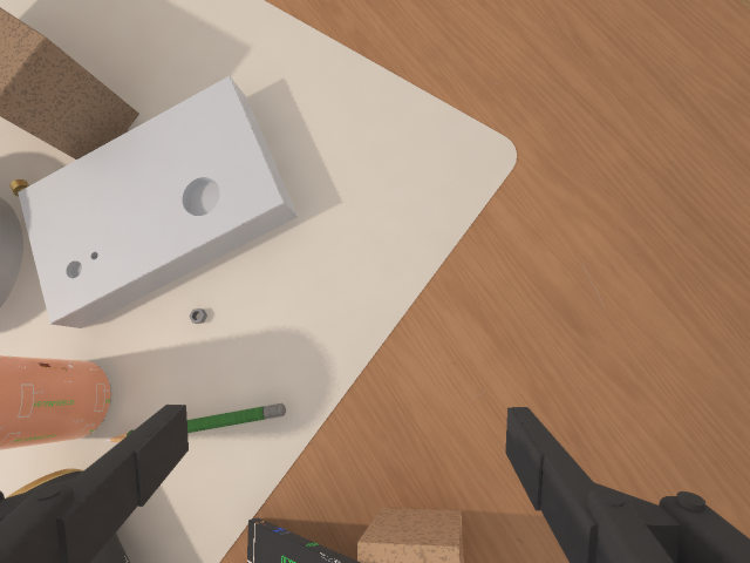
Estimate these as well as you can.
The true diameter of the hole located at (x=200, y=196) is 3 centimetres.
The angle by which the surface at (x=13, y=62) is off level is 0 deg.
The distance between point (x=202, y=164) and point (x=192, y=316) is 10 centimetres.
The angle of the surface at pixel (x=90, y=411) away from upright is 0 deg.
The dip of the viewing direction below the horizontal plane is 74 deg.
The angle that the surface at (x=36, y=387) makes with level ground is 90 deg.
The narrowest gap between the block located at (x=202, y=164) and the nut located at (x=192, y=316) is 3 centimetres.
